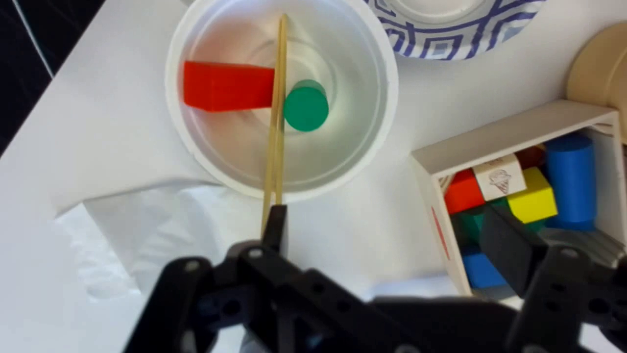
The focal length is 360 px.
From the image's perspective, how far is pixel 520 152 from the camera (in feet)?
0.923

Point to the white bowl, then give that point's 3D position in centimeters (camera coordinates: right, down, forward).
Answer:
[390,92], at (5.0, -5.7, 24.2)

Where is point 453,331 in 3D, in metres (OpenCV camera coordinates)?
(0.033, 0.036, 0.085)

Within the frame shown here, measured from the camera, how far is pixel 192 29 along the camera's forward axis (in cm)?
22.7

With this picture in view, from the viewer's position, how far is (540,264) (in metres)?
0.111

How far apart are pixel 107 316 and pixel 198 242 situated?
13.9cm

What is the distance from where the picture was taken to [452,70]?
0.951 feet

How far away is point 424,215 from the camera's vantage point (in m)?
0.331

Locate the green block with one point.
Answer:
[306,108]

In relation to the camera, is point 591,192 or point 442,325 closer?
point 442,325

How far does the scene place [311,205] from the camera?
0.327 meters

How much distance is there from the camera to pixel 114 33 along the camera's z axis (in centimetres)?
27.5

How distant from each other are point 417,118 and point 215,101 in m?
0.166

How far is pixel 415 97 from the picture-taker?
0.973 ft

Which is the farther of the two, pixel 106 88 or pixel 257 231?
pixel 257 231

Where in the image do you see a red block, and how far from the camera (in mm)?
(228, 87), 236 mm

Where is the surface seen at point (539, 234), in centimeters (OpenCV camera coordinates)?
(18.4, 4.6, 29.6)

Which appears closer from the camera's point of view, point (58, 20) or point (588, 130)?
point (588, 130)

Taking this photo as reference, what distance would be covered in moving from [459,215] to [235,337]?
258 millimetres

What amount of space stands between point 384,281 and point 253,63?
0.770ft
